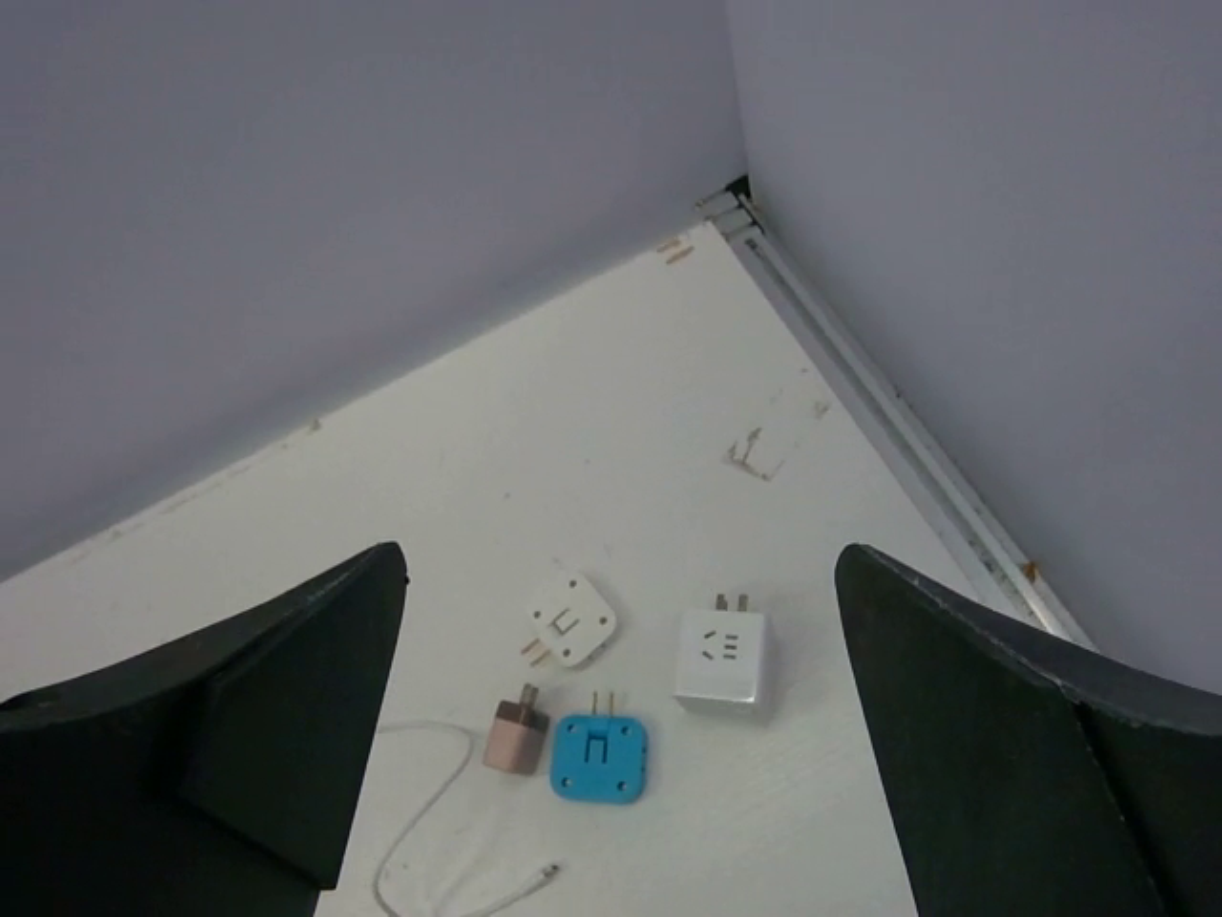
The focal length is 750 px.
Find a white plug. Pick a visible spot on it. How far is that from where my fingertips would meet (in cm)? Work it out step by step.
Where the fingertips would meet: at (619, 561), depth ≈ 14.9 cm
White plug: at (722, 673), depth ≈ 47.8 cm
Ahead = object depth − fingertip depth = 47.8 − 14.9 = 32.9 cm
Right of the fingertips ≈ 6.3 cm
Down from the fingertips ≈ 11.1 cm
Straight-line distance = √(ahead² + right² + down²) = √(32.9² + 6.3² + 11.1²) = 35.3 cm
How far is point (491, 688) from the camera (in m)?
0.57
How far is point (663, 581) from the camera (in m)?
0.58
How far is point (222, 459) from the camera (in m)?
0.76
